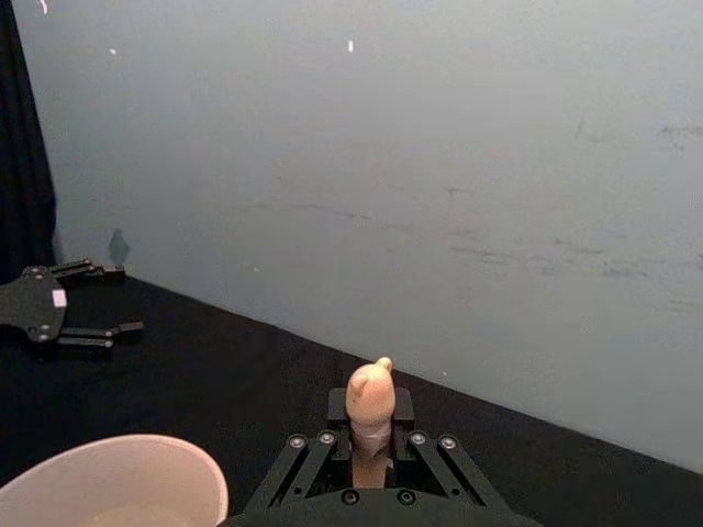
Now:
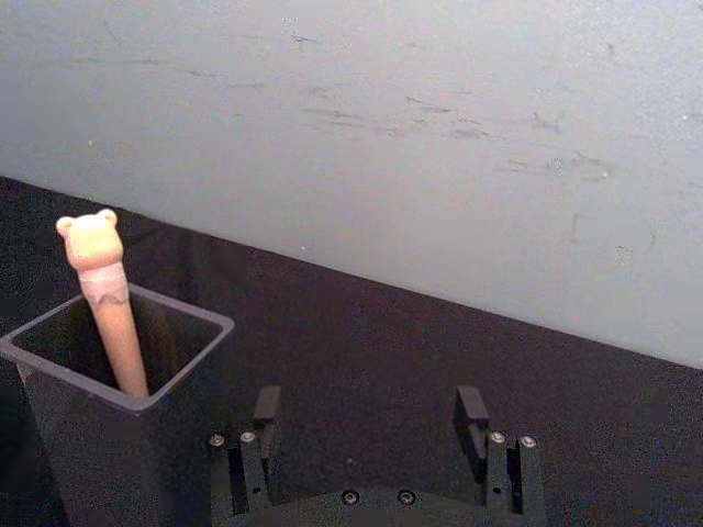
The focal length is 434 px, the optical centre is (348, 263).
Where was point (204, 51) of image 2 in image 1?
[362, 198]
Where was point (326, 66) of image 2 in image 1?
[475, 211]
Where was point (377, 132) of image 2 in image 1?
[524, 269]
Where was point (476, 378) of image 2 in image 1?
out of view
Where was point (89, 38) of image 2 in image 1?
[265, 189]
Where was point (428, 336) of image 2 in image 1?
[594, 486]
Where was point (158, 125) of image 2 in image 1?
[315, 257]
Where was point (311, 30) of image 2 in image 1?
[461, 182]
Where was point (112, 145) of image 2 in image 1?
[272, 272]
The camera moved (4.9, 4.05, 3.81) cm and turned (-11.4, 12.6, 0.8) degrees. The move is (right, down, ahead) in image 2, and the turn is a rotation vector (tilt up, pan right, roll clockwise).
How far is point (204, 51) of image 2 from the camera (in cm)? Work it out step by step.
Match in image 1: (362, 198)
Lens distortion: small
Without the rotation = (362, 198) rotated by (11.4, -12.6, -0.8) degrees = (262, 104)
Disparity in x = 262 - 204 = 58 px
Pixels from centre = 262 - 348 = -86 px
Depth = (focal length * move right - pixels from centre * move ahead) / disparity = (434 * 4.9 - (-86) * 3.81) / 58 = (2126.6 - (-327.66)) / 58 = 2454.26 / 58 = 42.3 cm
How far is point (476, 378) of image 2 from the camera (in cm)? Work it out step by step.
Match in image 1: out of view, so can't triangulate
Estimated depth ≈ 34.2 cm
